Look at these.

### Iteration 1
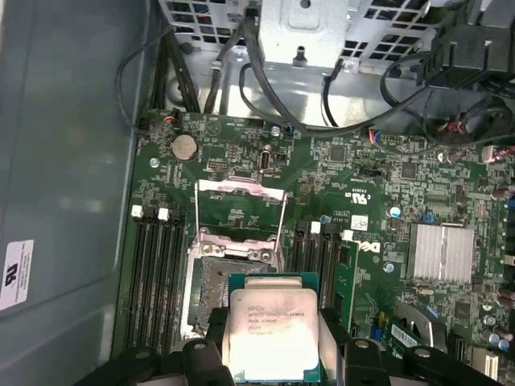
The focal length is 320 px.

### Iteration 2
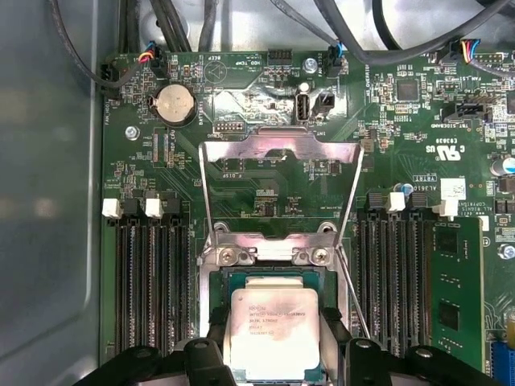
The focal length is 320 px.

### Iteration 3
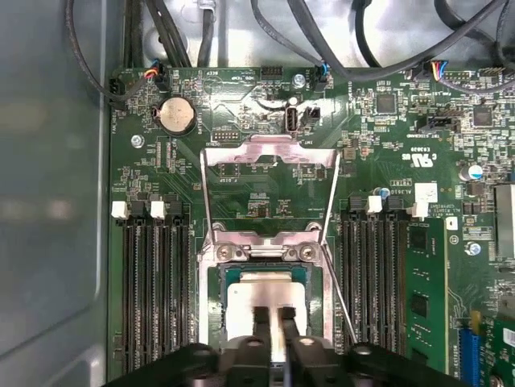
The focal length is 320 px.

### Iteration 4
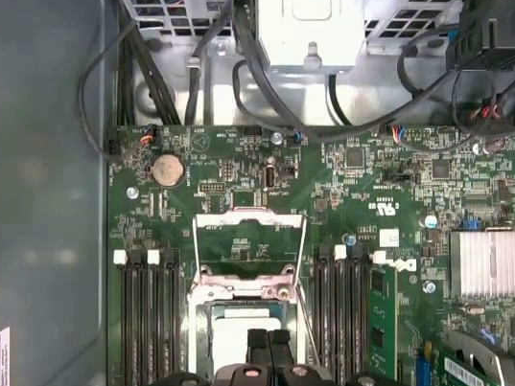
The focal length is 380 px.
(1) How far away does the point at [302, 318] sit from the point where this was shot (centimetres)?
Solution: 24.6 centimeters.
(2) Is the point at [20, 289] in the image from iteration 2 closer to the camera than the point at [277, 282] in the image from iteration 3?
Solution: Yes.
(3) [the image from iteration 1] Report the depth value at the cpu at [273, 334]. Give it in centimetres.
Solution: 15.2 centimeters.
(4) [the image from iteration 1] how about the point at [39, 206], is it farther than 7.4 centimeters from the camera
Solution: Yes.
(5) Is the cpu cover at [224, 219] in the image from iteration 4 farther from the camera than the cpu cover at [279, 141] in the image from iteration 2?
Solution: Yes.
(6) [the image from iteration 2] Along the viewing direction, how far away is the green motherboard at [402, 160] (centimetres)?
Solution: 16.7 centimeters.
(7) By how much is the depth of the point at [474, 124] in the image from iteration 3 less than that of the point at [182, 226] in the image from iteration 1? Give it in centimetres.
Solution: 6.5 centimeters.
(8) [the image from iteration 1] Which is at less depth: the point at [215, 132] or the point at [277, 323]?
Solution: The point at [277, 323].
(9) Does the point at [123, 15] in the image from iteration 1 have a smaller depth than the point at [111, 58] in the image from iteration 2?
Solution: No.
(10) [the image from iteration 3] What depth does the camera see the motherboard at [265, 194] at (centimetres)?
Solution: 18.5 centimeters.
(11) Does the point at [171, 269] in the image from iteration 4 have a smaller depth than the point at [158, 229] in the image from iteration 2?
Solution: No.
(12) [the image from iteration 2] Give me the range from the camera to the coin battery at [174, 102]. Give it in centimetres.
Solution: 16.4 centimeters.
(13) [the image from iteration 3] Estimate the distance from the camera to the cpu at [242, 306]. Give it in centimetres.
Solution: 16.4 centimeters.
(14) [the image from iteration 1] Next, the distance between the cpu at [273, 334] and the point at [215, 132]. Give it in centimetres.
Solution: 16.4 centimeters.
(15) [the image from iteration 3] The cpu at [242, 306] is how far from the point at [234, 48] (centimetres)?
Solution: 15.7 centimeters.
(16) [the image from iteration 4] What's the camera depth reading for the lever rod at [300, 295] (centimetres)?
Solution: 24.0 centimeters.
